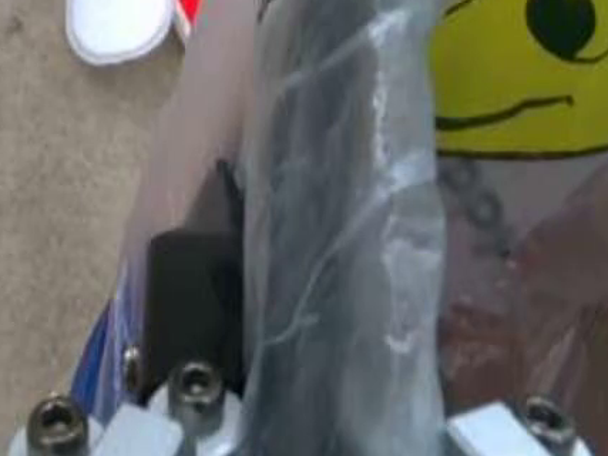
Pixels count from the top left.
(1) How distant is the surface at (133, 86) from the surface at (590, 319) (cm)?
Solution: 39.6 centimeters
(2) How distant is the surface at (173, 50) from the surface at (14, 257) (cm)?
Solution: 18.5 centimeters
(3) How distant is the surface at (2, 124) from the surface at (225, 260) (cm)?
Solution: 42.8 centimeters
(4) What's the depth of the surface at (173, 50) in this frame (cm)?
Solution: 55.9 centimeters
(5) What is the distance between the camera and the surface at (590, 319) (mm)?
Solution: 227 millimeters
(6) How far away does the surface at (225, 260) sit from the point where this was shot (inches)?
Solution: 4.5 inches
